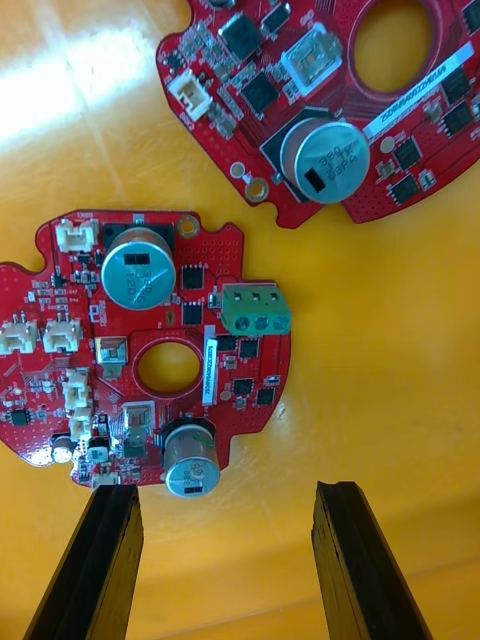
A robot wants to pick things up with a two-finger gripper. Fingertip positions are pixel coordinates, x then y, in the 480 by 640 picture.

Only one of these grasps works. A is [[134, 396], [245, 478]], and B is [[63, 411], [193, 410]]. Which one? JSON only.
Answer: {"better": "A", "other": "finger_hits_object"}

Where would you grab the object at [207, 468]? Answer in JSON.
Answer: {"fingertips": [[128, 451], [248, 438]]}

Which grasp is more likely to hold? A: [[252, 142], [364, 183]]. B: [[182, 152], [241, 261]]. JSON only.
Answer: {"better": "A", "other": "misses"}

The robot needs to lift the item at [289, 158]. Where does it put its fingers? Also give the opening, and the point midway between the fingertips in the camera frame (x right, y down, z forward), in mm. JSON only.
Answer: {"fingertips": [[281, 237], [350, 69]], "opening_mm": 38, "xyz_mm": [19, -34, 89]}

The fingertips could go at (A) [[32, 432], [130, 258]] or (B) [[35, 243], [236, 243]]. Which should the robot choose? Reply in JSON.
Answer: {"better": "B", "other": "finger_hits_object"}

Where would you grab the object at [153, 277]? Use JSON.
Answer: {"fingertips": [[57, 243], [216, 272]]}

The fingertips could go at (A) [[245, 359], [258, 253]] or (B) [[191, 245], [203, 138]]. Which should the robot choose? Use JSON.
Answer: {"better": "A", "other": "misses"}

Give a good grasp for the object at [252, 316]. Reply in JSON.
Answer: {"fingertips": [[248, 357], [257, 257]]}

